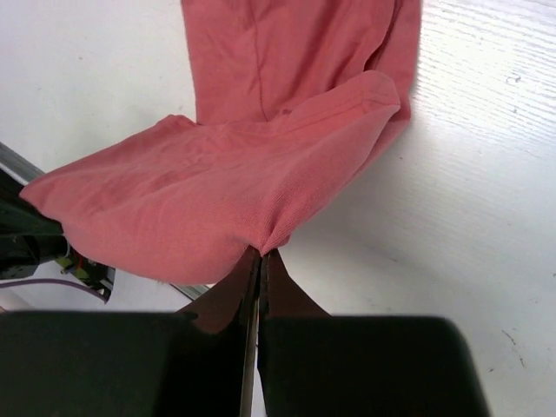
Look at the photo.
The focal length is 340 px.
Operator: From the camera's point of view, is the spot at pixel <132, 142> or the spot at pixel <24, 157> farther away?
Robot: spot at pixel <24, 157>
Operator: What is the true 3D distance from the spot at pixel <74, 190> to the spot at pixel <286, 69>? I need it in inches. Number only.
Robot: 8.4
Operator: If I drew a straight line from the spot at pixel <223, 248> to the spot at pixel <132, 142>, how long would it be? I need it in inches. Number only.
Robot: 8.8
Operator: which one is more distant the spot at pixel <241, 217> or the spot at pixel <74, 190>
Robot: spot at pixel <74, 190>
Operator: Could you check if the spot at pixel <223, 248> is closer to the camera than 9 inches? (Y/N)
Robot: Y
Operator: Could you estimate how far the spot at pixel <286, 69> is from the camera? I need it in inches. Number only.
Robot: 12.9
Operator: If you stretched a string from the spot at pixel <241, 217> straight to the spot at pixel <24, 157>, how long would it be? I need it in inches. Number only.
Robot: 25.5
Operator: Depth of the spot at pixel <282, 212> from the viewer? I need it in inches. Number only.
Robot: 5.5
